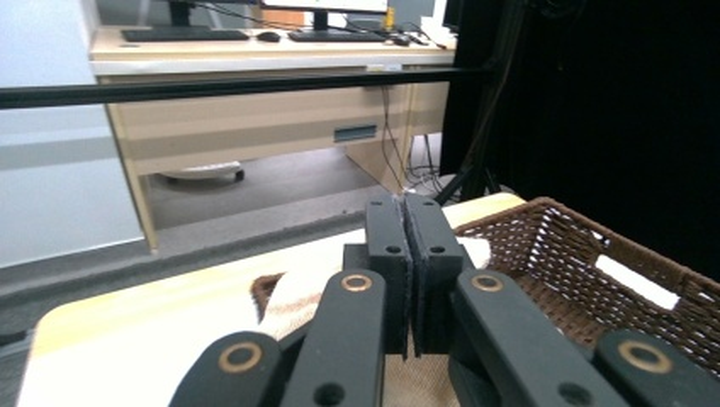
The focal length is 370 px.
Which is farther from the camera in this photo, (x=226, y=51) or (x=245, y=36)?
(x=245, y=36)

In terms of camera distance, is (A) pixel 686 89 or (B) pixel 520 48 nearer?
(A) pixel 686 89

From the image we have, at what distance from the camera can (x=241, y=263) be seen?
0.528m

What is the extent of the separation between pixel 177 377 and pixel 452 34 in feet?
6.553

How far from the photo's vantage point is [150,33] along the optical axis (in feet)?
4.588

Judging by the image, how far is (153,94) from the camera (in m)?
0.980

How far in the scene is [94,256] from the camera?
1372 mm

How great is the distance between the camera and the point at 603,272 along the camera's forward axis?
0.418 meters

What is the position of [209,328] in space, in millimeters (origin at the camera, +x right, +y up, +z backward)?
(-170, -140, -414)

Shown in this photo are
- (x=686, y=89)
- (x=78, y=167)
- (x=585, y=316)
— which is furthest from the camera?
(x=78, y=167)

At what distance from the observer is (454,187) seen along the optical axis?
1.585 meters

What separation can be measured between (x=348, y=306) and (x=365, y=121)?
1.678 metres

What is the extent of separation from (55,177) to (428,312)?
1.505 meters

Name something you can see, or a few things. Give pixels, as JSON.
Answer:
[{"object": "cream cloth", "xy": [289, 299]}]

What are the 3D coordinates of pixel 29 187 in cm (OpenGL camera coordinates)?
(-106.1, 5.3, -117.3)

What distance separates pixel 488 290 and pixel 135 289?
522 millimetres

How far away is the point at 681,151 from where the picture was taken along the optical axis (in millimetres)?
1059

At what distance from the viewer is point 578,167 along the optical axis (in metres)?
1.354
